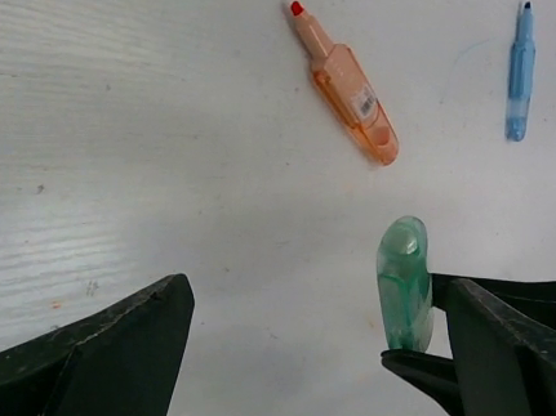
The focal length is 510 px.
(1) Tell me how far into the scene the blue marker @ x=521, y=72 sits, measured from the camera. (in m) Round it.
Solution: 0.43 m or so.
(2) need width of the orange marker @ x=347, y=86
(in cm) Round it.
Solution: Around 3 cm across.
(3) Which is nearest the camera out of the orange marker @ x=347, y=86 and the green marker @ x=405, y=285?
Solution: Should be the green marker.
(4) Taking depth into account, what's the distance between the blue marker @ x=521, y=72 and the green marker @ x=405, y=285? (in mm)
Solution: It's about 351 mm.
